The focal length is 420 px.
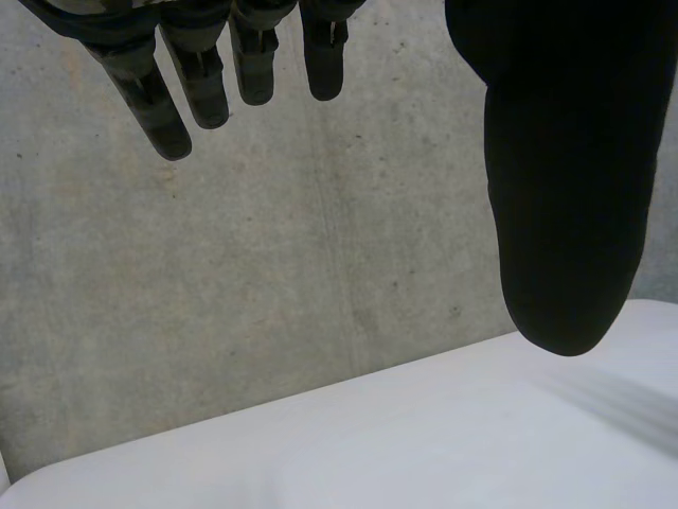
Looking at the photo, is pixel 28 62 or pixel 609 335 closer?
pixel 28 62

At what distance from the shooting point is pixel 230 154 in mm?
676

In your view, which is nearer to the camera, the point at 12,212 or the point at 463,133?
the point at 12,212

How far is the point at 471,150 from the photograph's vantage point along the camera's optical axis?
785 millimetres

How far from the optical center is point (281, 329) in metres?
0.721

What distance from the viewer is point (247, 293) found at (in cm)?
70.1

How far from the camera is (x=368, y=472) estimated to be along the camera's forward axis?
18.99 inches

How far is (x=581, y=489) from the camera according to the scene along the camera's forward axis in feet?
1.299

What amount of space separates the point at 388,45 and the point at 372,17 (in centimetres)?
5.3

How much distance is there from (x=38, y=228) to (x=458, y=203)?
697 millimetres

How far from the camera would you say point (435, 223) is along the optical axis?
2.553 feet

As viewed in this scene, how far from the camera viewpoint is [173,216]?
0.662m

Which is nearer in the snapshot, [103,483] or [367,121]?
[103,483]

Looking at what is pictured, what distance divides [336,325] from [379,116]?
0.379 m

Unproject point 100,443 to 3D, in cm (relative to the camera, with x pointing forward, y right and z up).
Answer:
(66.0, -38.4, -29.8)

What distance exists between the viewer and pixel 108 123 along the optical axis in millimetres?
627

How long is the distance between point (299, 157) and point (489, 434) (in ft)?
1.648

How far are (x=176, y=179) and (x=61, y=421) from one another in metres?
0.419

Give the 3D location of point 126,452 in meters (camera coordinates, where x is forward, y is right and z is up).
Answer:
(0.635, -0.329, -0.299)

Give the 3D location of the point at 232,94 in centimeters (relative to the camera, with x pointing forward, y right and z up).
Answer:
(66.8, -17.3, 26.3)

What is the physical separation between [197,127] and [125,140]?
10.9 cm
